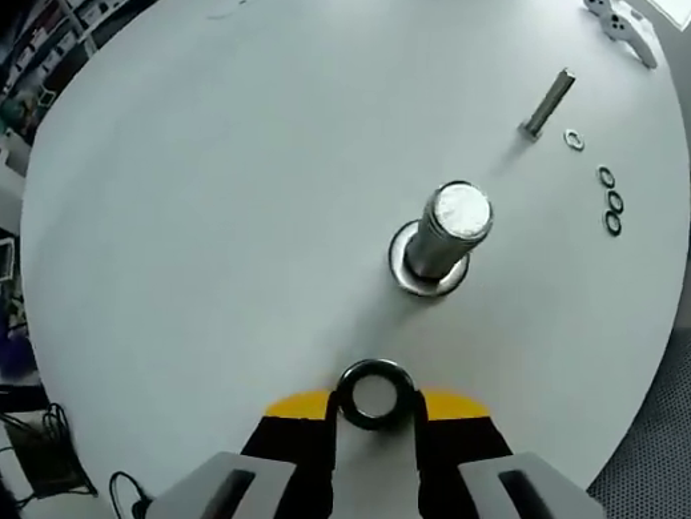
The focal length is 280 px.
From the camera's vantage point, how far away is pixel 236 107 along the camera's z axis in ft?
0.581

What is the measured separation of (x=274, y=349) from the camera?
132 millimetres

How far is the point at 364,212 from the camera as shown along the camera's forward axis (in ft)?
0.472

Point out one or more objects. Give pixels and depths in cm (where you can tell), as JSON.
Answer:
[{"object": "white table", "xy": [223, 182], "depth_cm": 16.0}, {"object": "dark washer", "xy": [373, 393], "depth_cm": 12.2}, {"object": "white controller", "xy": [621, 23]}, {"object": "wide ring", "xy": [428, 274]}]

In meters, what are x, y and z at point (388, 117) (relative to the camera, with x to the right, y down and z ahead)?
(0.025, -0.089, 0.158)

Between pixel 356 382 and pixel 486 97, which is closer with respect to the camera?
pixel 356 382

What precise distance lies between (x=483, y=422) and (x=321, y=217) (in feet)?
0.390

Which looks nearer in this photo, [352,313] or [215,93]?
[352,313]

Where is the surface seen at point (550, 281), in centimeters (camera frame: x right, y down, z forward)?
(11.1, 1.1, 12.3)

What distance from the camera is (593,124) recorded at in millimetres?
145

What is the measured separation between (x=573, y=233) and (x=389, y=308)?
0.121m

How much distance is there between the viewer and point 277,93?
6.89 inches

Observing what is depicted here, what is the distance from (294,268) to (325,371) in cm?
5.3

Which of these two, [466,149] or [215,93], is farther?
[215,93]

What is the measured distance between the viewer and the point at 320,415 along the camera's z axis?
0.274ft

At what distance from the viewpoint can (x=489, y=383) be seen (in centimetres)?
11.5

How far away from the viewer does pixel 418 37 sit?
0.181m

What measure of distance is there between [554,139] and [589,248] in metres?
0.082
